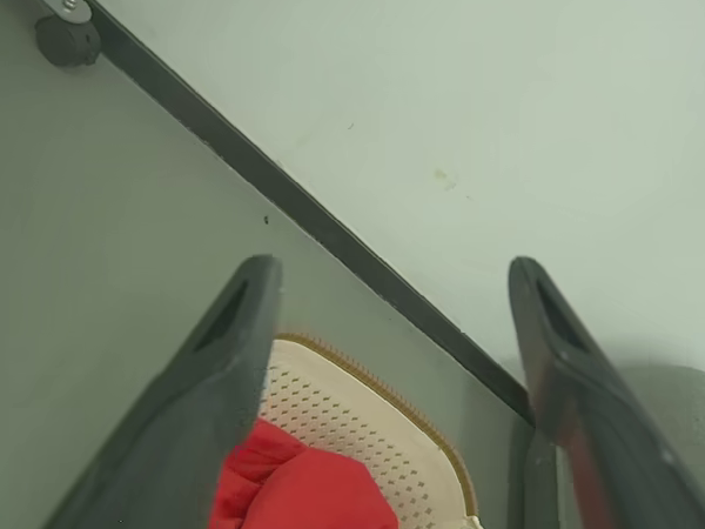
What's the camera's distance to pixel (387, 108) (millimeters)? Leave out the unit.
651
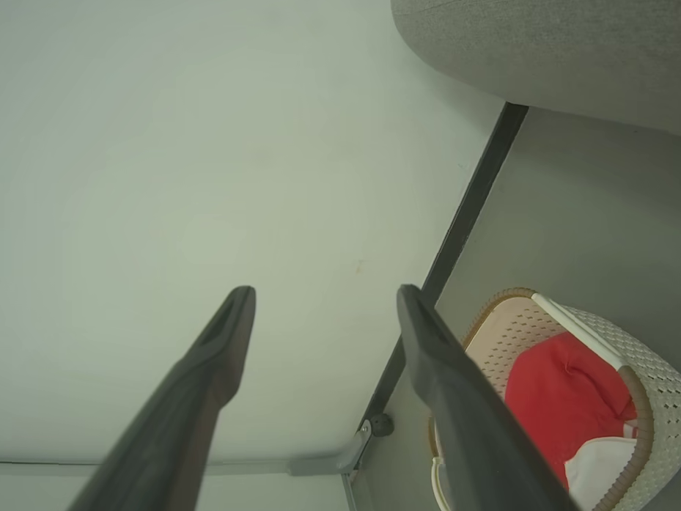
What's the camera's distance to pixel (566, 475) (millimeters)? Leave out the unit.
369
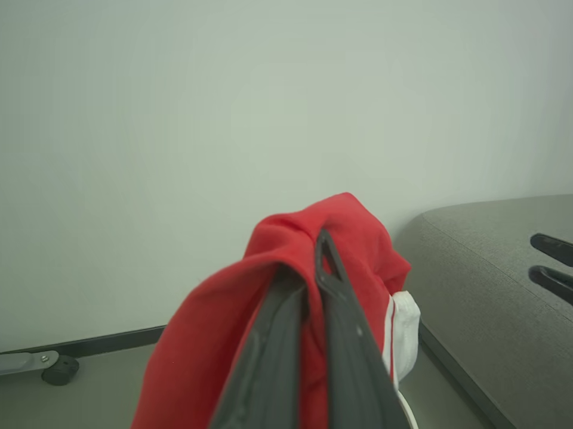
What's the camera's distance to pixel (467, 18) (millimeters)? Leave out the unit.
582
